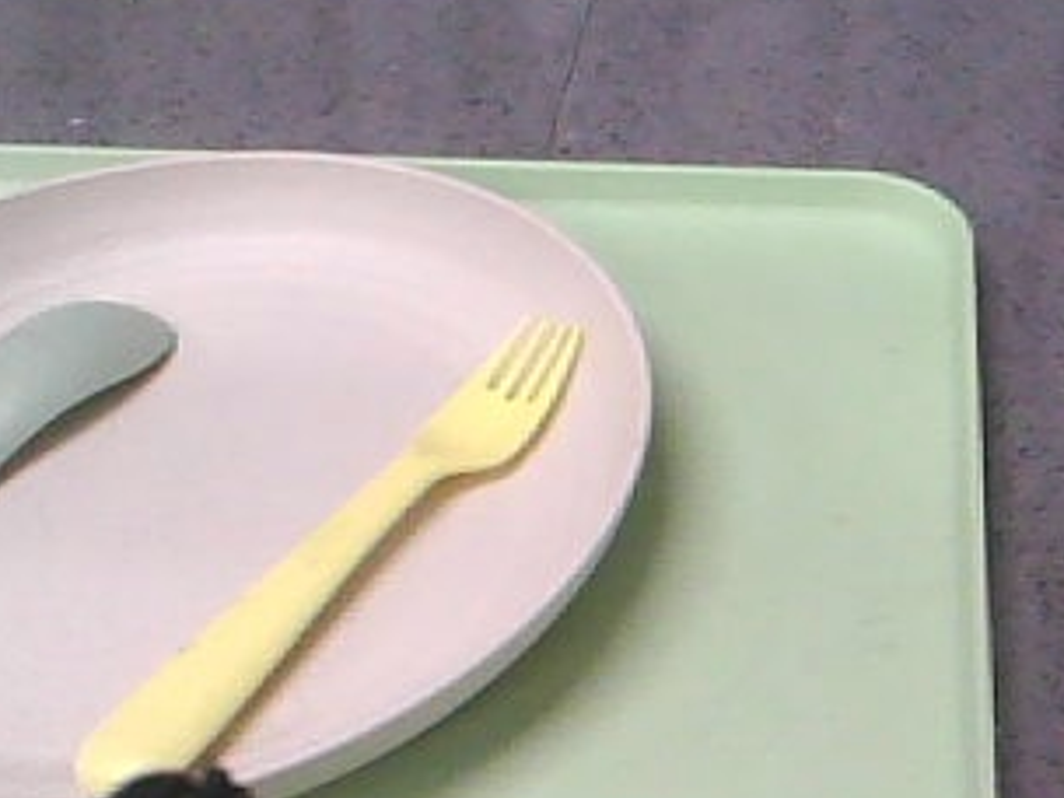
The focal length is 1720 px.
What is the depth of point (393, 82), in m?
0.573
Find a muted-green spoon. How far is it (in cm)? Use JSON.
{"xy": [68, 355], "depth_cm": 42.8}
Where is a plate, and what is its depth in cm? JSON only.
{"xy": [334, 292], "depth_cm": 47.0}
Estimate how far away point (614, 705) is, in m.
0.359
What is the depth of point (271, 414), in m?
0.435
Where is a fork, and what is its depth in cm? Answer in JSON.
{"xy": [495, 414], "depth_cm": 41.9}
